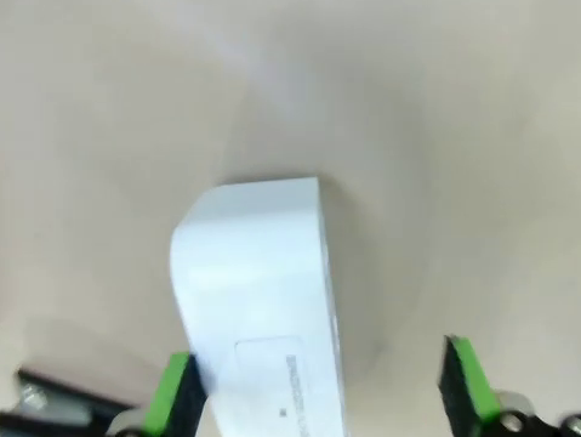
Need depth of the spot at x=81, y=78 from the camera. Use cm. 17.9
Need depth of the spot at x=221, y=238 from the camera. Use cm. 12.9
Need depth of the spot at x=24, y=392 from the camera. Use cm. 25.1
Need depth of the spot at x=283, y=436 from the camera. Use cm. 14.7
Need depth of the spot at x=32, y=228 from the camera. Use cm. 20.9
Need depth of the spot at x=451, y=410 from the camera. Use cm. 11.8
